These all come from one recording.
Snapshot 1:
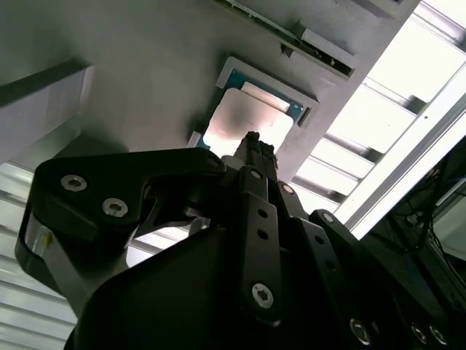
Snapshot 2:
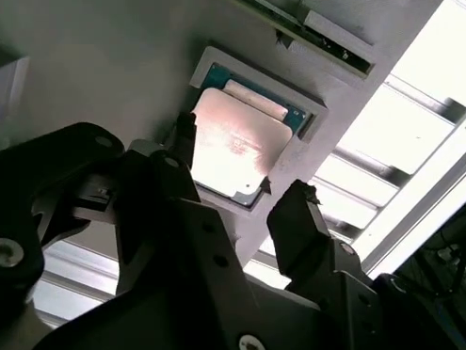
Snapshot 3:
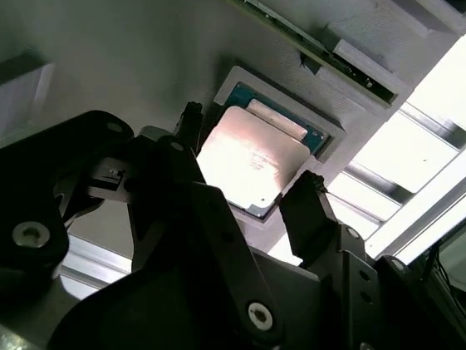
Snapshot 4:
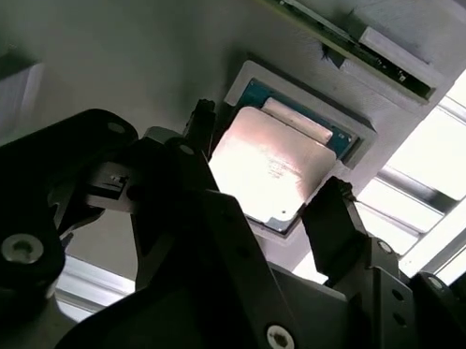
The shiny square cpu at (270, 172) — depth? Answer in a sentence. The photo places the shiny square cpu at (270, 172) at a depth of 0.146 metres.
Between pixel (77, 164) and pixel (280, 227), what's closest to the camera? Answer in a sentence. The nearer to the camera, of pixel (77, 164) and pixel (280, 227), is pixel (77, 164).
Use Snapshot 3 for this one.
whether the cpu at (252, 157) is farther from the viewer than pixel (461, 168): no
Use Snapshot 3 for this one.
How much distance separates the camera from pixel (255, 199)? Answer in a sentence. The estimated depth of pixel (255, 199) from the camera is 0.159 metres.
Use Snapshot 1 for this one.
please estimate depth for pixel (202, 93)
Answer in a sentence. In camera coordinates, pixel (202, 93) has a depth of 0.172 metres.
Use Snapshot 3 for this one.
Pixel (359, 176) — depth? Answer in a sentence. Seen from the camera, pixel (359, 176) lies at a depth of 0.178 metres.
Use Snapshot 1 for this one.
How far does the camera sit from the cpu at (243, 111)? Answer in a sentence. The cpu at (243, 111) lies at roughly 0.161 metres from the camera.
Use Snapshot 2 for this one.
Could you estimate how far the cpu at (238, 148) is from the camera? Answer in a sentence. The photo places the cpu at (238, 148) at a depth of 0.165 metres.
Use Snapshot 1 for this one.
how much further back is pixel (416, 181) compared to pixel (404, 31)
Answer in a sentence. Along the optical axis, pixel (416, 181) is offset behind pixel (404, 31) by 0.050 metres.
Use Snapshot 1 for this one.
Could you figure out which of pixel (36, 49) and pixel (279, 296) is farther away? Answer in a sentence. Out of pixel (36, 49) and pixel (279, 296), the one further from the camera is pixel (36, 49).
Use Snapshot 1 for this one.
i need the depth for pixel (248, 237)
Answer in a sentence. The photo places pixel (248, 237) at a depth of 0.078 metres.
